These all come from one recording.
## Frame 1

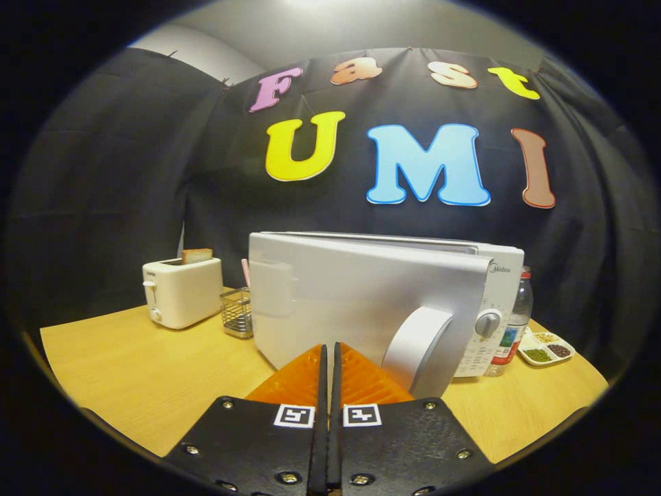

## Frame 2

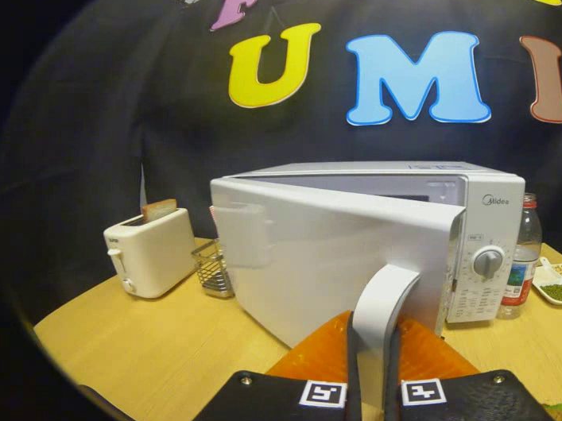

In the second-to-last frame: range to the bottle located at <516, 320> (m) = 0.228
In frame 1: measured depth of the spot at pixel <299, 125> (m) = 0.696
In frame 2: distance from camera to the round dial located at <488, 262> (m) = 0.224
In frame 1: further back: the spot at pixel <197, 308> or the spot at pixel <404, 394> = spot at pixel <197, 308>
